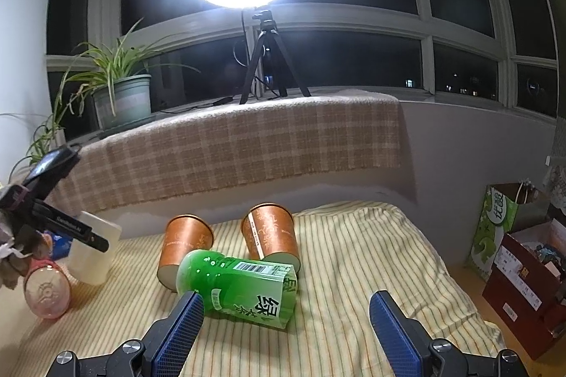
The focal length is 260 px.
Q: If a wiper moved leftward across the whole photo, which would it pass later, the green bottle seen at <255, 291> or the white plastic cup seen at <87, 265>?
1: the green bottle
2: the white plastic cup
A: 2
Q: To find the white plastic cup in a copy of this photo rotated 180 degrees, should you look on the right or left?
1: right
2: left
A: 1
